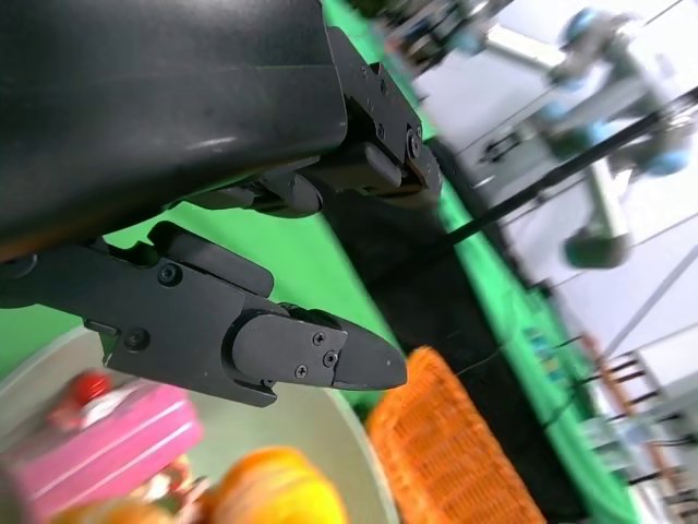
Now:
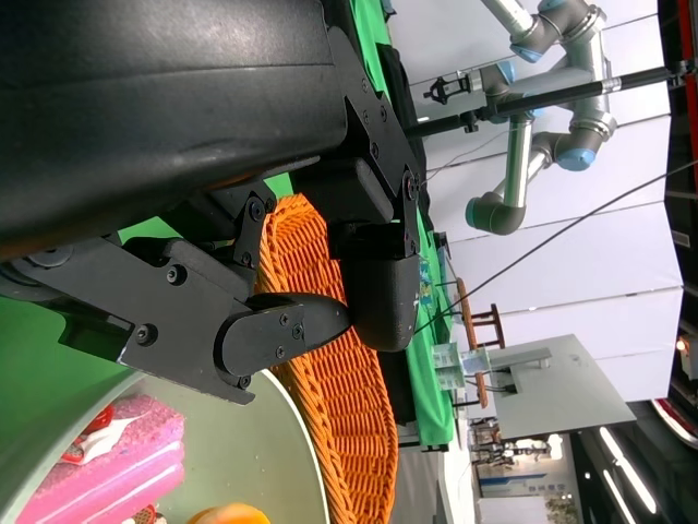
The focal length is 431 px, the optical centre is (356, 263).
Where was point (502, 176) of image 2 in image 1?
[589, 207]
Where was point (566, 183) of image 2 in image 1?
[669, 190]
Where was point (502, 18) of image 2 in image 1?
[526, 63]
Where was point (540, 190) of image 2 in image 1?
[637, 203]
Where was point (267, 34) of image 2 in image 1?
moved
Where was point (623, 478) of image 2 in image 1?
out of view
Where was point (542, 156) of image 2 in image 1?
[628, 173]
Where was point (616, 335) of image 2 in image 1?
out of view
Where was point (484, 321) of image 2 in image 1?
[629, 374]
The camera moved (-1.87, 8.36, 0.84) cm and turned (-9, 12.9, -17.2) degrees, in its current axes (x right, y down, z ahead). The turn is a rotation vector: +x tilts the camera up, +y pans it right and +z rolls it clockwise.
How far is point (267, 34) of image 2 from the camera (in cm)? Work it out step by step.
Match in image 1: it moved, so can't triangulate
Depth ≈ 7.3 cm
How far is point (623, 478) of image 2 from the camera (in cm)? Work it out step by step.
Match in image 1: out of view, so can't triangulate
Depth ≈ 465.6 cm
